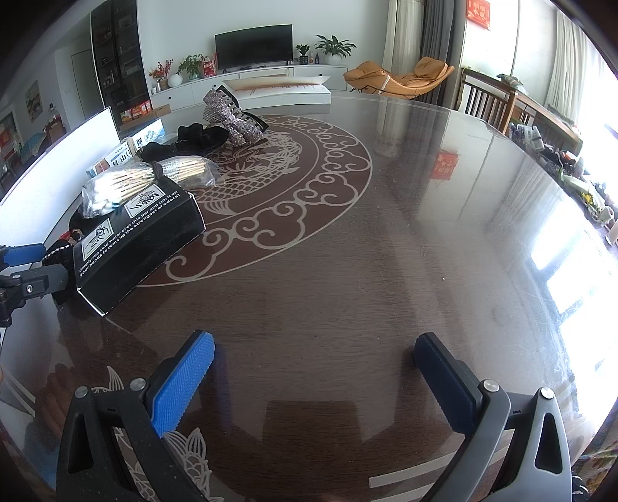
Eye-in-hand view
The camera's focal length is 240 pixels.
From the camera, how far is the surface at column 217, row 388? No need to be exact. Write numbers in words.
Ten centimetres.

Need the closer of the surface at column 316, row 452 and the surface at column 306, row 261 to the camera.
The surface at column 316, row 452.

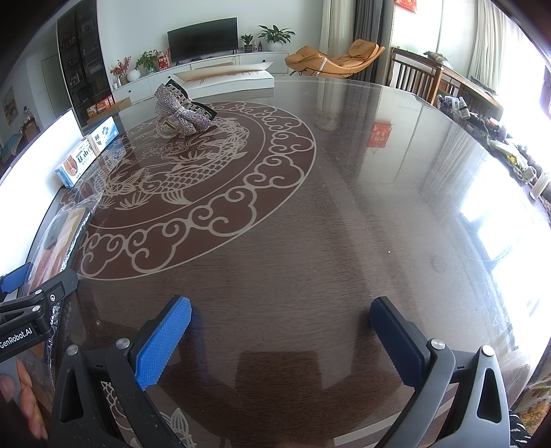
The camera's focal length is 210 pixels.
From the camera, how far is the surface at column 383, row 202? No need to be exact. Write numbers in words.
Seventeen centimetres.

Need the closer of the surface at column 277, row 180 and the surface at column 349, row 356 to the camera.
The surface at column 349, row 356.

